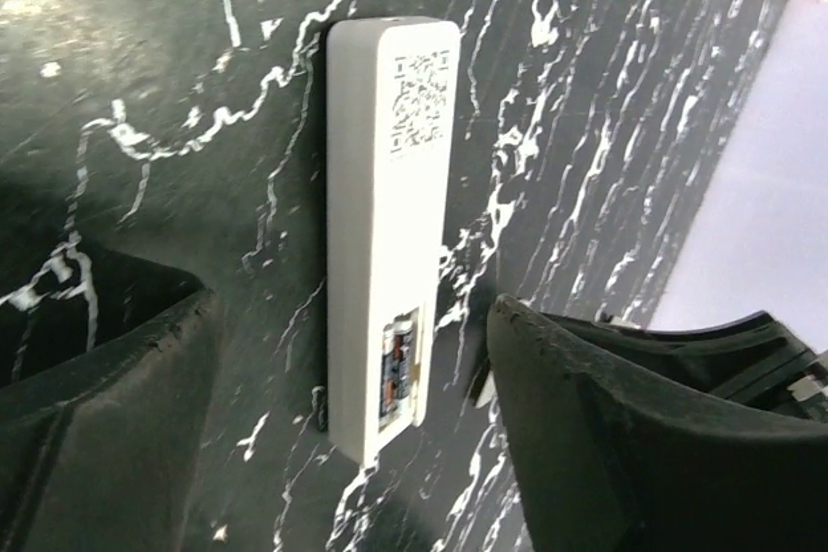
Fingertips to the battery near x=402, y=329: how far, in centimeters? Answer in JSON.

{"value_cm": 4.8}

